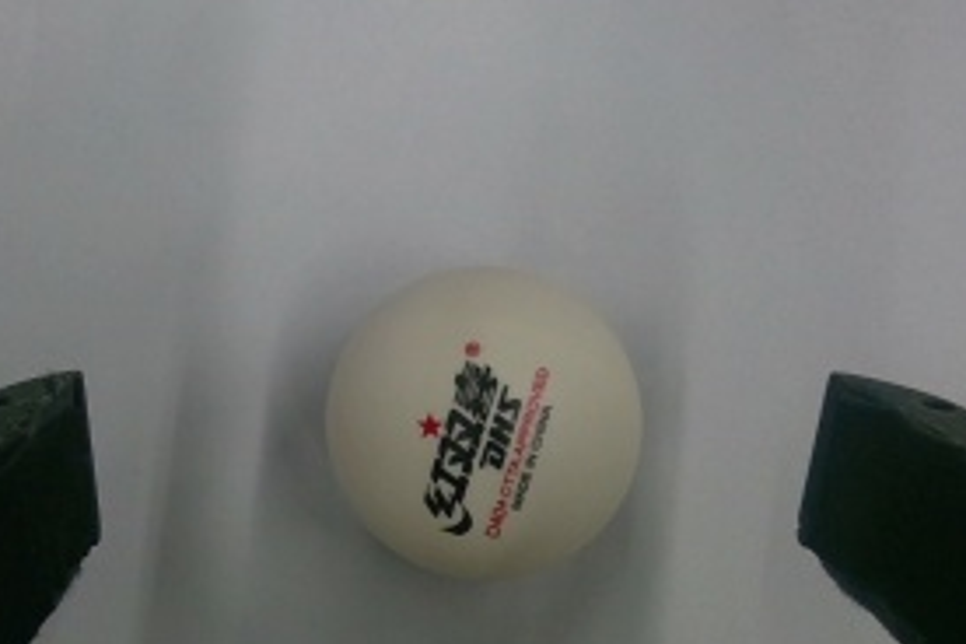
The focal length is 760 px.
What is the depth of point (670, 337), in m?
0.13
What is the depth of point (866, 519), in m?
0.08
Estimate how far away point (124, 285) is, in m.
0.13
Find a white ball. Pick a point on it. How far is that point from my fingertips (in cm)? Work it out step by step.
Where the fingertips would meet: pixel (446, 404), depth ≈ 11.4 cm
White ball: pixel (481, 414), depth ≈ 8.5 cm
Ahead = object depth - fingertip depth = 8.5 - 11.4 = -2.9 cm
Right of the fingertips ≈ 0.2 cm
Down from the fingertips ≈ -0.1 cm
Distance = √(ahead² + right² + down²) = √((-2.9)² + 0.2² + (-0.1)²) = 2.9 cm
